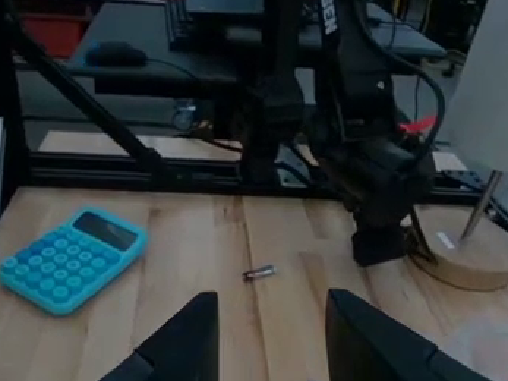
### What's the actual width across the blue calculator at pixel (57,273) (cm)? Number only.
15.5

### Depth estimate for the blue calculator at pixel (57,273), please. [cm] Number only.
52.6

